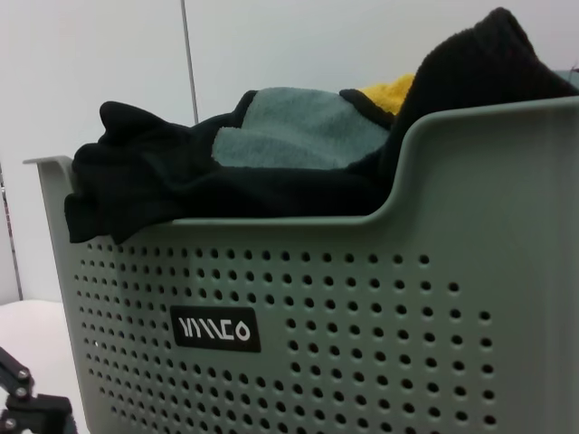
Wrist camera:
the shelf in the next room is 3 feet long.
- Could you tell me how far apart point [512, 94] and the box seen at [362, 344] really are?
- approximately 4.4 inches
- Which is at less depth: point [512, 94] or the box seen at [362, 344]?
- point [512, 94]
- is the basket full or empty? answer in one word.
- full
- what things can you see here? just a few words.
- basket, cloths, label, pale wall
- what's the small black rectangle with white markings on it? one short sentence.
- it's a label on the front of the basket.
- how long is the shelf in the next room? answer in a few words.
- 3 feet long
